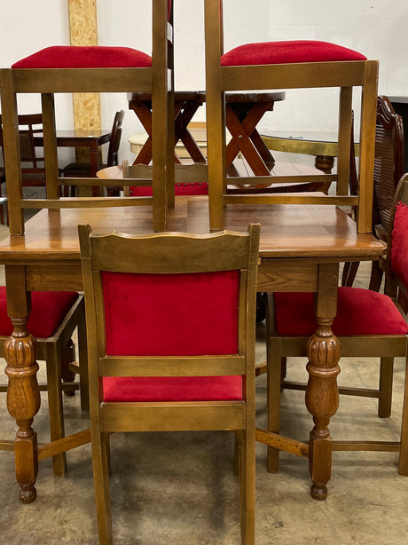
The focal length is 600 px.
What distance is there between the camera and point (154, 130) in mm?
1646

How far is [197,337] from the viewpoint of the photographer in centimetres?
141

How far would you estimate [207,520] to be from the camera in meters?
1.76

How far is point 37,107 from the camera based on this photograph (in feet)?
20.3

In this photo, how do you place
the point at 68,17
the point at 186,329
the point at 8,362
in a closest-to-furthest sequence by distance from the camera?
the point at 186,329 → the point at 8,362 → the point at 68,17

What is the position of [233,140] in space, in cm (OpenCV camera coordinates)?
(16, -72, 325)

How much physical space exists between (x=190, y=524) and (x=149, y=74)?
126 centimetres

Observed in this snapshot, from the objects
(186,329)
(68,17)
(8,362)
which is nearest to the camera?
(186,329)

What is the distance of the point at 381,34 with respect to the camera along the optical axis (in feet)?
19.2

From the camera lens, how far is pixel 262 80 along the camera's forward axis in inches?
63.3

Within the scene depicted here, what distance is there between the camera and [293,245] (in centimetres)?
162

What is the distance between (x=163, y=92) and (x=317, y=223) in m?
0.64

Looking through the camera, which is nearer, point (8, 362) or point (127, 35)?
point (8, 362)

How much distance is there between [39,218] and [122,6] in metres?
4.54

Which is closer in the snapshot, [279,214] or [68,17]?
[279,214]

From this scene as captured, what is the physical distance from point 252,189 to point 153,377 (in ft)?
6.34

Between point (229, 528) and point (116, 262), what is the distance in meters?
0.89

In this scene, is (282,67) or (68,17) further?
(68,17)

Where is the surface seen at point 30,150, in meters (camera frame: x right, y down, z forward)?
(-1.50, -1.06, 5.07)

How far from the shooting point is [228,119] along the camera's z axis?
10.1ft

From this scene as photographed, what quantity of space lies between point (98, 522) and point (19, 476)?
0.40m

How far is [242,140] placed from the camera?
3.08 meters

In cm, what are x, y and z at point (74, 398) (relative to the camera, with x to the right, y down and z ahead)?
(-53, 51, 244)
